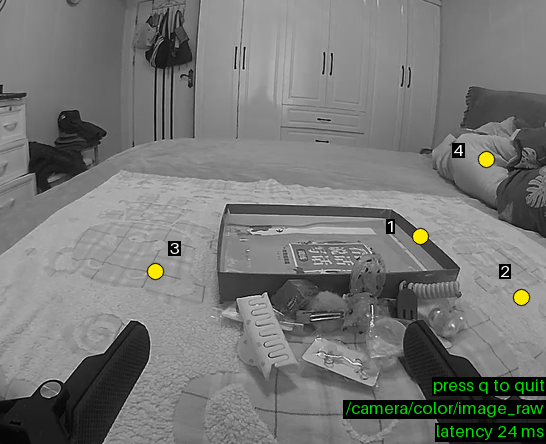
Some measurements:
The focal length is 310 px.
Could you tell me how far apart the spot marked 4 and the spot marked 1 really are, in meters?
0.695 m.

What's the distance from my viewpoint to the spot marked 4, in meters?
0.869 m.

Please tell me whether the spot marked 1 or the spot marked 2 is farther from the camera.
The spot marked 1.

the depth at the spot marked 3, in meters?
0.366 m.

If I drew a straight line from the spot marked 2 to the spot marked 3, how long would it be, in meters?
0.508 m.

